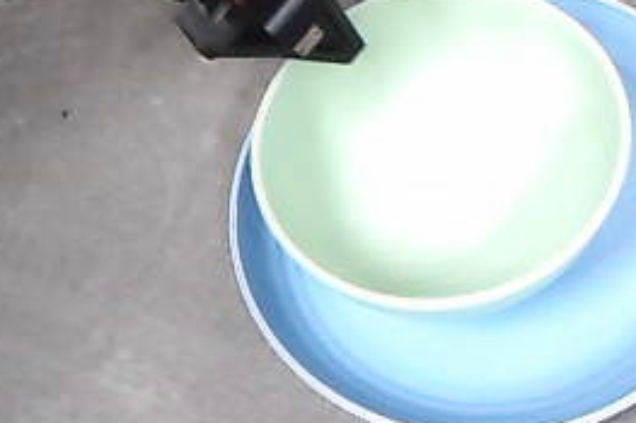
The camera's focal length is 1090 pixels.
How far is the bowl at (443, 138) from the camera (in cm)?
39.6
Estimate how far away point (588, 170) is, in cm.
40.5
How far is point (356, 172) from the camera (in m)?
0.43
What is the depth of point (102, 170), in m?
0.47
